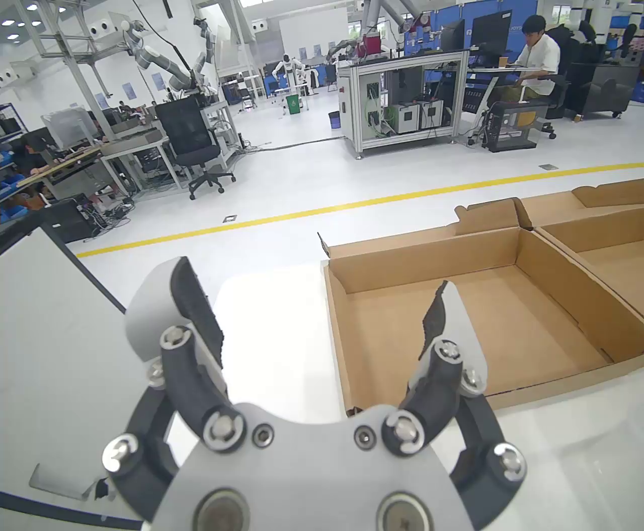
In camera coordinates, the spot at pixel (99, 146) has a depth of 305.6 centimeters.
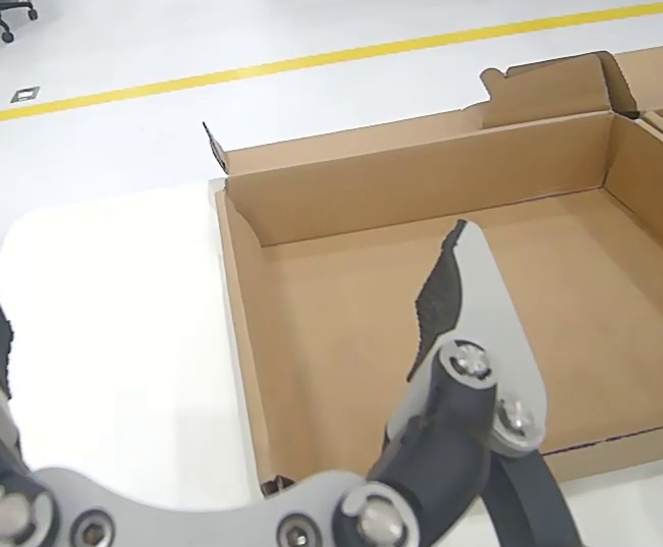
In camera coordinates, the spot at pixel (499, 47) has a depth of 205.8 centimeters.
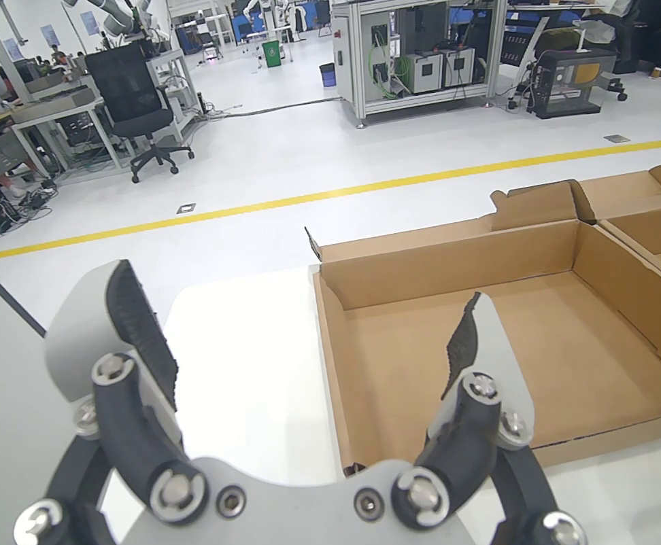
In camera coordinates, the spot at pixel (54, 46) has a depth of 327.6 centimeters.
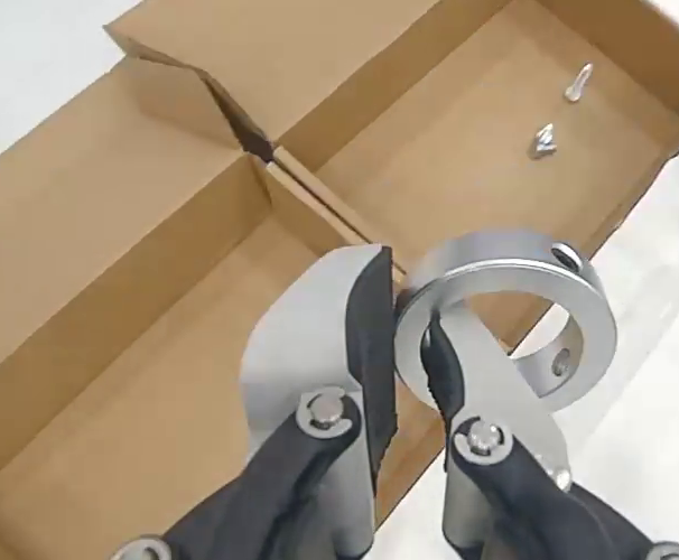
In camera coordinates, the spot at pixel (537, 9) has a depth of 49.4 centimeters.
